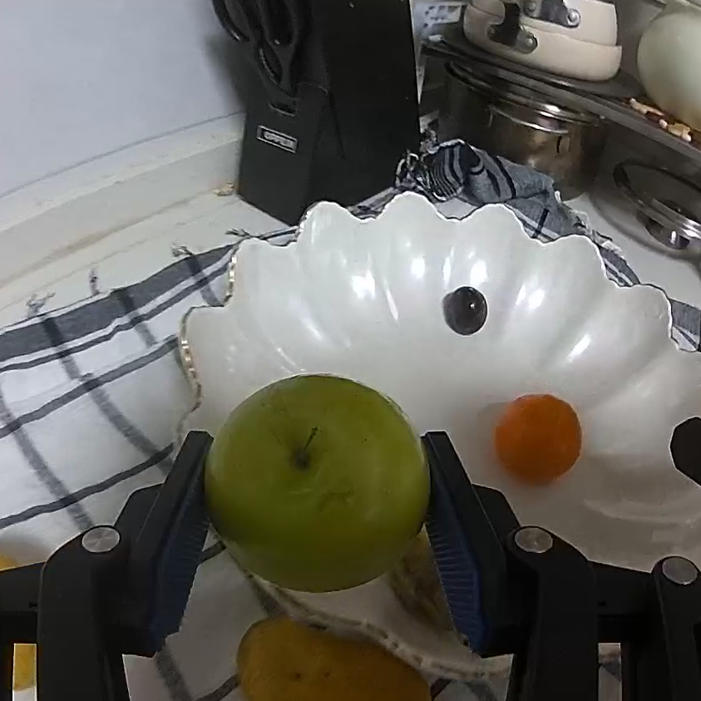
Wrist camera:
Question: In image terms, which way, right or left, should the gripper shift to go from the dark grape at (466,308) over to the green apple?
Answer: left

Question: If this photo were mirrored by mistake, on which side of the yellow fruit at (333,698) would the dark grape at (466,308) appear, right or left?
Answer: left

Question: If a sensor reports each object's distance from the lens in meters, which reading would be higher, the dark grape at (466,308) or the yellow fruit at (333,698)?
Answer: the dark grape

